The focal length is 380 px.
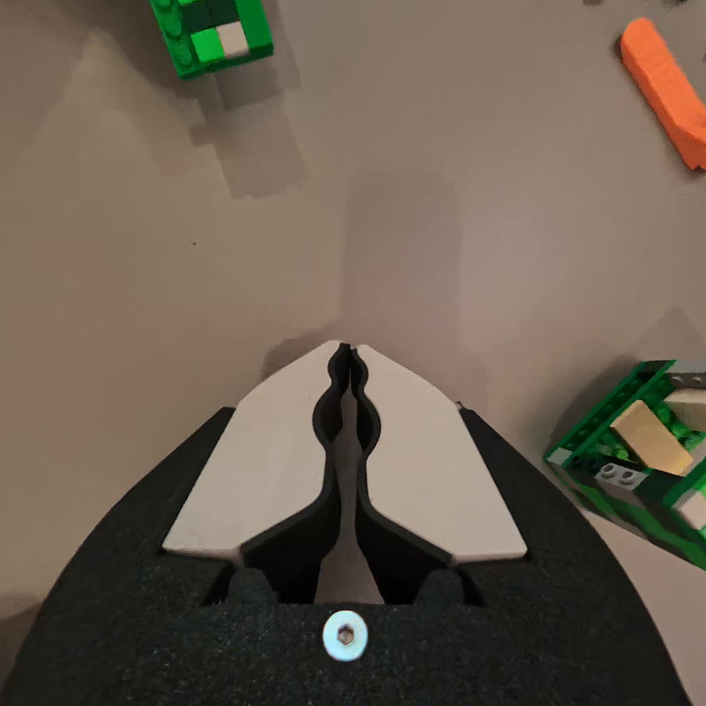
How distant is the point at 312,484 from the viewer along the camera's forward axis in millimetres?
73

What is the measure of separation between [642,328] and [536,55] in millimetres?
130

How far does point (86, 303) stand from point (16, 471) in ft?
0.239

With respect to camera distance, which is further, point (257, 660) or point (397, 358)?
point (397, 358)

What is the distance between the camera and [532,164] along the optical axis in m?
0.172

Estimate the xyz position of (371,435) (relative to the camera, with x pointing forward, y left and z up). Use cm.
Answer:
(9.6, -0.5, -2.2)

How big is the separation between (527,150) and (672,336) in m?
0.106

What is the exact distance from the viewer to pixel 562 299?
0.556 ft

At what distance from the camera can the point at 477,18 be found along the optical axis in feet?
0.572

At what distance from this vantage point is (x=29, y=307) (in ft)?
0.496

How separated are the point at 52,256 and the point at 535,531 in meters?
0.191

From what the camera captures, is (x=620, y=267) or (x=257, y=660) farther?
(x=620, y=267)

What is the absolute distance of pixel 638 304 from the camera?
172 millimetres

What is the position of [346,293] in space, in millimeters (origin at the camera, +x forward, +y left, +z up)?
(162, 3, 24)

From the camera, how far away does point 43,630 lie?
50 millimetres

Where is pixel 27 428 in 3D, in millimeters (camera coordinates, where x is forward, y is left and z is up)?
(148, 131, -31)

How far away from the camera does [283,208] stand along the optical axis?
0.533 ft

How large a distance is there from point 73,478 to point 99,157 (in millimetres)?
131

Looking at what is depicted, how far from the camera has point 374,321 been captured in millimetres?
162

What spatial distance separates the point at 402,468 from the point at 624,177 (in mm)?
180
